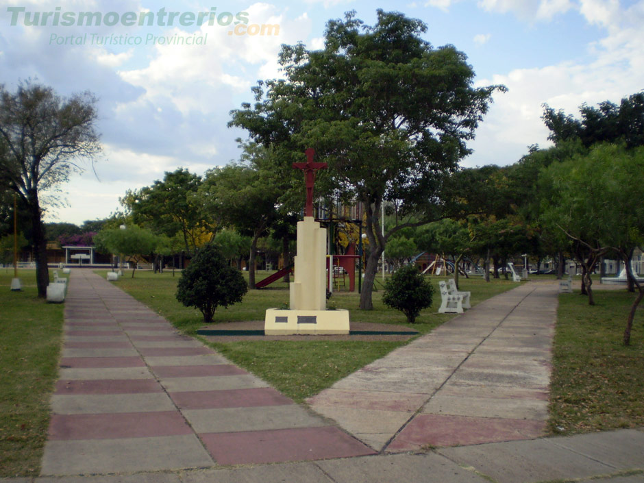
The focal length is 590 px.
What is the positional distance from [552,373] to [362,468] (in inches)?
202

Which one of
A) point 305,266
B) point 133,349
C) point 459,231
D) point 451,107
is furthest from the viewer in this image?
point 459,231

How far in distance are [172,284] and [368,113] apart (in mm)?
22319

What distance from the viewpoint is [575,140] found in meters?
28.7

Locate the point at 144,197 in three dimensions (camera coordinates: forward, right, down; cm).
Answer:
(4266, -1275, -316)

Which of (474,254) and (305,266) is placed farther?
(474,254)

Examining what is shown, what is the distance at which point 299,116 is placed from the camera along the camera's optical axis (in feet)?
60.8

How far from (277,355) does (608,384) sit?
5.14 m

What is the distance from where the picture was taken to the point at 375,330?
13828mm

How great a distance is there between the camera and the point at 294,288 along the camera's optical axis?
549 inches

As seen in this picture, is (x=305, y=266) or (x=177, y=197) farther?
(x=177, y=197)

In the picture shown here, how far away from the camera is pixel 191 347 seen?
11.5 metres

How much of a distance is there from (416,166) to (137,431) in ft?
46.5

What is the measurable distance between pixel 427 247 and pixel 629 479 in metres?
46.4

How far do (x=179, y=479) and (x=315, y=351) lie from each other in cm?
607

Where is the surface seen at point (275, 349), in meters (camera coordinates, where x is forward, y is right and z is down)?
(11.02, -0.86, 2.00)

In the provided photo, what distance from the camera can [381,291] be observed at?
109ft

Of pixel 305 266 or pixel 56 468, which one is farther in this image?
pixel 305 266

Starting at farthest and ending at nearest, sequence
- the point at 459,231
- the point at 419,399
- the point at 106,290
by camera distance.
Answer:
the point at 459,231 > the point at 106,290 > the point at 419,399

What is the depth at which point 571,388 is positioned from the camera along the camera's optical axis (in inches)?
315

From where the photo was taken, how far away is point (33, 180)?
21.0 meters

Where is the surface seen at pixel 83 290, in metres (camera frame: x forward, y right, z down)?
(28.14, -11.30, 2.34)

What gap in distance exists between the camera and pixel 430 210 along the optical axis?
63.0 ft
